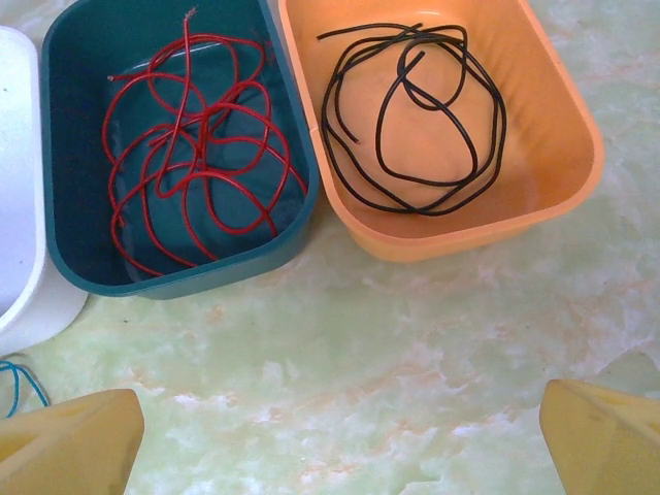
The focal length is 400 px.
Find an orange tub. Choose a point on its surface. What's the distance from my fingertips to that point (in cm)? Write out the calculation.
Where the fingertips would meet: at (340, 405), depth ≈ 9.3 cm
Orange tub: at (557, 135), depth ≈ 26.0 cm
Forward = object depth - fingertip depth = 26.0 - 9.3 = 16.7 cm
Right of the fingertips ≈ 14.5 cm
Down from the fingertips ≈ -11.0 cm
Total distance = √(forward² + right² + down²) = √(16.7² + 14.5² + (-11.0)²) = 24.7 cm
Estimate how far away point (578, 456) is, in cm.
8.1
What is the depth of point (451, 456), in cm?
23.9
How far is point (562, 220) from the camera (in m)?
0.284
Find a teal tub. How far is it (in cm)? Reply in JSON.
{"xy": [62, 62], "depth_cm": 29.3}
